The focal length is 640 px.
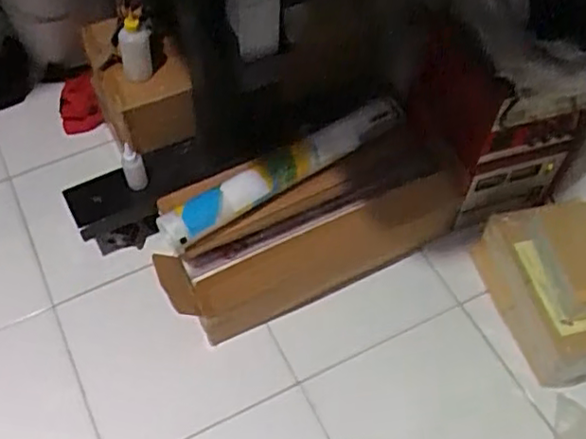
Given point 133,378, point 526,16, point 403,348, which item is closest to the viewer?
point 526,16

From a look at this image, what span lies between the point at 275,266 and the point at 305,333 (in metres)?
0.16

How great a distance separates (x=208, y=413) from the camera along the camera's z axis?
3.913 ft

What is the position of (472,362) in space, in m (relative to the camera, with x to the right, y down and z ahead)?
(0.354, 0.283, 1.271)

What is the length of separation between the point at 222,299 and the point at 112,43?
534mm

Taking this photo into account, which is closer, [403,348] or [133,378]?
[133,378]

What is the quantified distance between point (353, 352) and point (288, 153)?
43.4 centimetres

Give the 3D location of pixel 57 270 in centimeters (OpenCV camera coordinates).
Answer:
(-50.6, 10.9, 136.0)

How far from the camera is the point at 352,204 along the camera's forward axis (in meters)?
1.33

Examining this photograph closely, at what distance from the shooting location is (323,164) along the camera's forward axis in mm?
1364

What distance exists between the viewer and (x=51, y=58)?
1.45 meters

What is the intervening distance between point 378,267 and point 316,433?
0.38 metres

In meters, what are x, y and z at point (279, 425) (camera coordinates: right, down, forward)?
(-0.025, 0.393, 1.220)

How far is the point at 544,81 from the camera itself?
3.659 feet

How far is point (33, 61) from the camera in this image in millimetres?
1500

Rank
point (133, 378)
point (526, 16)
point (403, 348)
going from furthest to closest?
point (403, 348)
point (133, 378)
point (526, 16)

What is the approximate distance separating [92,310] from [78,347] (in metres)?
0.08

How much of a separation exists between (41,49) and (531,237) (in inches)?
45.47

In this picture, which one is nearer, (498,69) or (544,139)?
(498,69)

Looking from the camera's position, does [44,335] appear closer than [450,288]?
Yes

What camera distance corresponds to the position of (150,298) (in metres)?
1.18

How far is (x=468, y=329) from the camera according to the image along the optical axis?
132.8 cm

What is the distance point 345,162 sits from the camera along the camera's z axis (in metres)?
1.38
